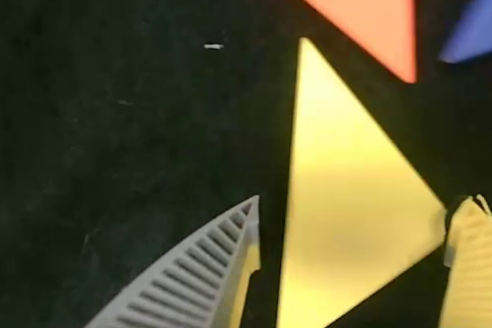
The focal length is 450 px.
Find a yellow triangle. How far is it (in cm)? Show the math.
Position in the image: (364, 219)
Edge pixels: (288, 198), (442, 210)
Span in the image = √((442 − 288)² + (210 − 198)²) = 154 px
Physical span ≈ 4.4 cm
Distance = focal length × physical span ÷ span in the image = 450 × 4.4 ÷ 154 = 12.9 cm
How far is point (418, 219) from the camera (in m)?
0.13
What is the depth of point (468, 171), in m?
0.13
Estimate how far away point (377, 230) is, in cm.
12.7
